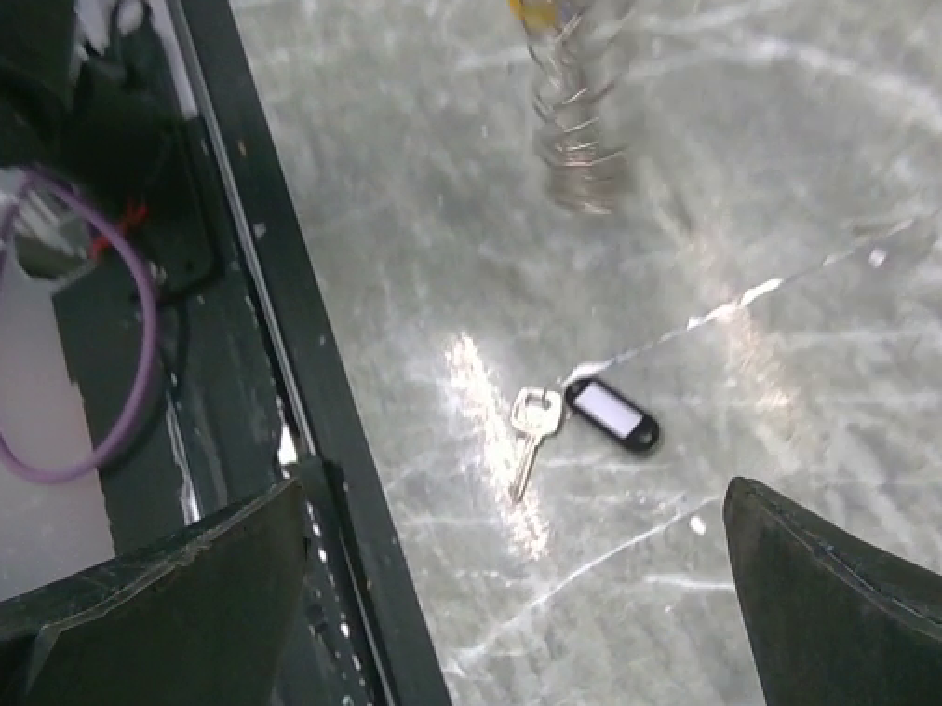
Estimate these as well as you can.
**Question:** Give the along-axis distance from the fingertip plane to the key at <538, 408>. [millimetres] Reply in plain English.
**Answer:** The remaining forward travel before the fingers are even with the key at <538, 408> is 141 millimeters.

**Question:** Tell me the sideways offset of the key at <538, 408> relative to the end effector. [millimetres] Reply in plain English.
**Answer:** Taken left-right from the claw, the key at <538, 408> is located 4 millimeters right.

